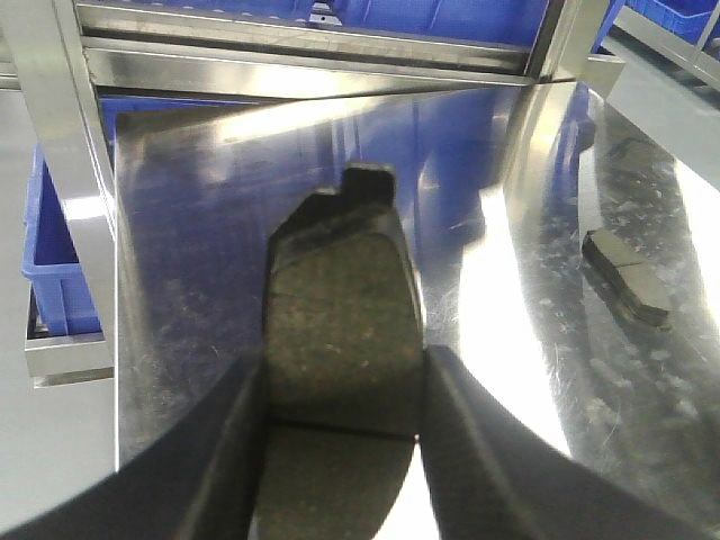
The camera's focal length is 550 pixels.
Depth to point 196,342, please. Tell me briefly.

About 394 millimetres.

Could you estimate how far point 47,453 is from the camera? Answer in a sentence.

It's about 964 millimetres away.

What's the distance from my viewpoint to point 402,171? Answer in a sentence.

It's about 576 millimetres away.

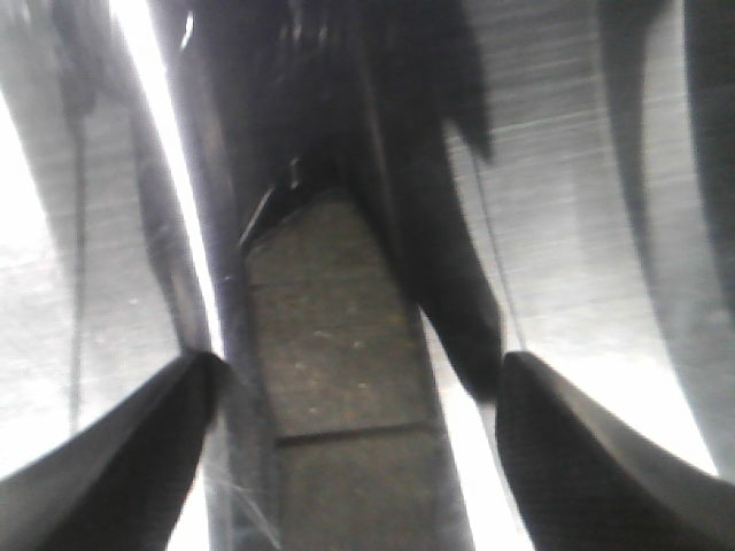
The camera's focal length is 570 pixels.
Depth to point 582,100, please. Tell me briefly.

About 119 millimetres.

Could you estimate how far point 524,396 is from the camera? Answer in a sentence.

It's about 106 millimetres away.

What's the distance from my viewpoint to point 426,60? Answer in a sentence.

It's about 115 millimetres away.

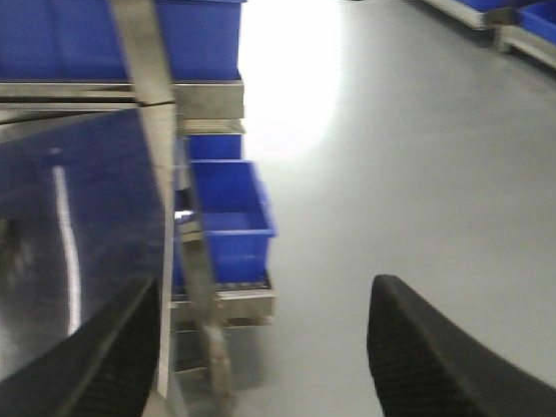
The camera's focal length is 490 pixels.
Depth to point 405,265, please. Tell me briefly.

About 1620 millimetres.

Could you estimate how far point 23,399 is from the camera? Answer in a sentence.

It's about 69 millimetres away.

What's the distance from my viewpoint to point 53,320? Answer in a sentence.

It's about 449 millimetres away.

